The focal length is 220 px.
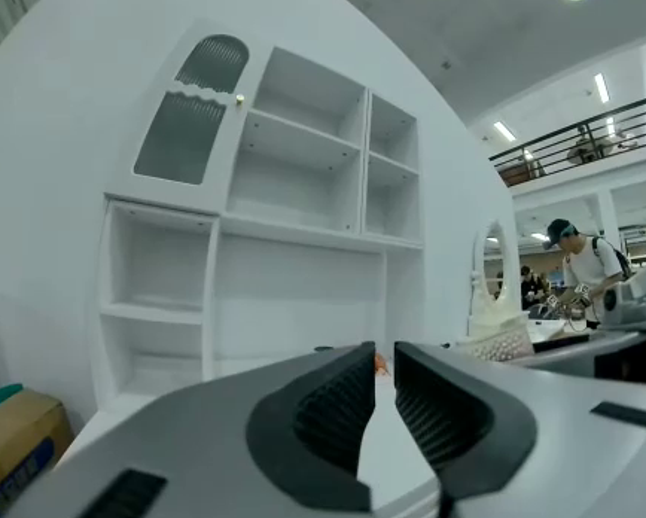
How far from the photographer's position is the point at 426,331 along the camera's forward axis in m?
0.781

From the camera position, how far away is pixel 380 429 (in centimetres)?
49.1

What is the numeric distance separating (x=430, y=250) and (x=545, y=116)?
5593 mm

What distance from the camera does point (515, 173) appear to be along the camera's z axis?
3128 millimetres

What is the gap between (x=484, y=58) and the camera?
2.967 m

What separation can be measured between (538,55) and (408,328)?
5842 mm

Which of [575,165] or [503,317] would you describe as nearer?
[503,317]

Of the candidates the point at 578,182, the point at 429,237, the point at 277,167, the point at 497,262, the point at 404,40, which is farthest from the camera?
the point at 404,40

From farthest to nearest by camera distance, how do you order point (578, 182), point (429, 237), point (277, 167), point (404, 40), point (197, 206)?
point (404, 40) → point (578, 182) → point (429, 237) → point (277, 167) → point (197, 206)

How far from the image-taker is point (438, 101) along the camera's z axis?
4.419 feet

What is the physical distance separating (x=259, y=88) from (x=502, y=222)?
1.885 metres

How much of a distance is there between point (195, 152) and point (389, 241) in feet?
2.054

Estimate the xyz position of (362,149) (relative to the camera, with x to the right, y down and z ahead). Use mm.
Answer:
(125, -381, 717)

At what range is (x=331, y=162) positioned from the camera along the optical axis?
0.828 m

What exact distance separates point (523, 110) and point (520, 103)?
0.211m

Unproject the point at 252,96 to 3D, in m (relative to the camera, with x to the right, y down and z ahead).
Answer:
(-0.231, -0.465, 0.571)

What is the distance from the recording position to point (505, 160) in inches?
143.24

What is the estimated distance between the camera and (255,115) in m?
0.593

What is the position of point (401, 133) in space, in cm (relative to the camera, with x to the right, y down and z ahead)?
(35.7, -61.2, 93.5)

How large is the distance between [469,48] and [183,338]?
6123 mm

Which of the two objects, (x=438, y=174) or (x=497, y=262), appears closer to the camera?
(x=438, y=174)

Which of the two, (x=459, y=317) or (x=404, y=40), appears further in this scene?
(x=404, y=40)

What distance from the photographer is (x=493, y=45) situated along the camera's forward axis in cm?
264.9
